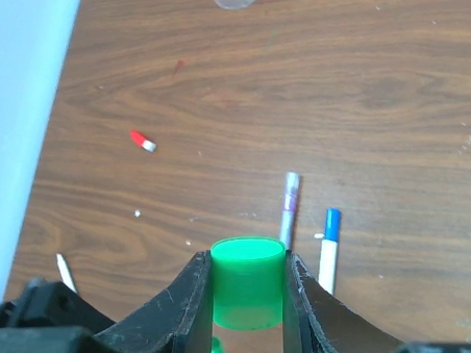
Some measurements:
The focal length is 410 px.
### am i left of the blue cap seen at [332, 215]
yes

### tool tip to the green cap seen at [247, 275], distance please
From the fingertips, the distance to the green cap seen at [247, 275] comes to 1.4 cm.

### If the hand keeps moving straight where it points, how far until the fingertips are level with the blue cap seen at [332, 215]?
Depth-wise, along the approach, the blue cap seen at [332, 215] lies in front of the fingers by 15.9 cm.

